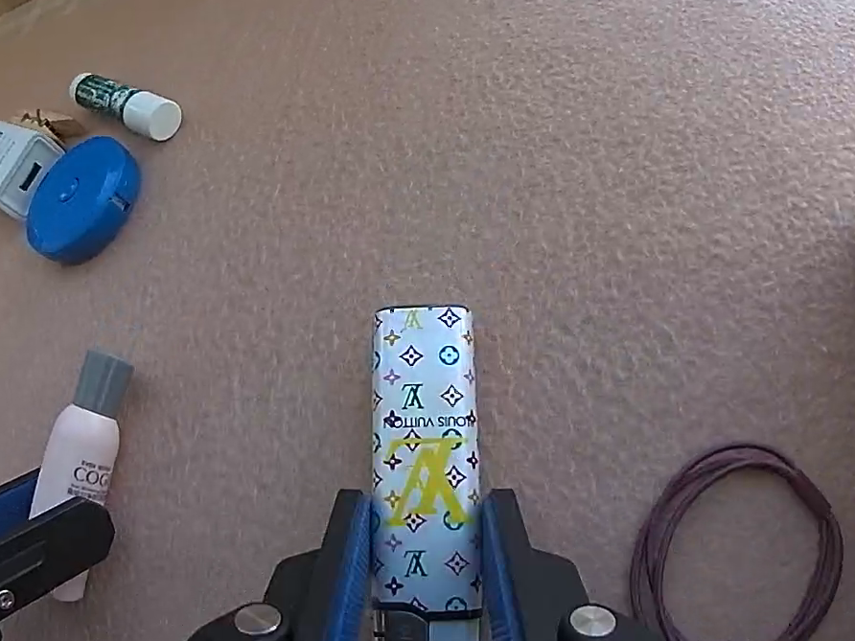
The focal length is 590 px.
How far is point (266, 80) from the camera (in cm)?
19.0
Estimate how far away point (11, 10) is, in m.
0.300
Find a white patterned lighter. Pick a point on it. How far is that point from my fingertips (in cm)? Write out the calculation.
Where the fingertips would meet: pixel (428, 518), depth ≈ 12.9 cm
White patterned lighter: pixel (425, 380), depth ≈ 12.8 cm
Forward = object depth − fingertip depth = 12.8 − 12.9 = -0.1 cm
Right of the fingertips ≈ -0.1 cm
Down from the fingertips ≈ -3.1 cm
Distance = √(forward² + right² + down²) = √((-0.1)² + (-0.1)² + (-3.1)²) = 3.1 cm
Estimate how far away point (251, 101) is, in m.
0.188
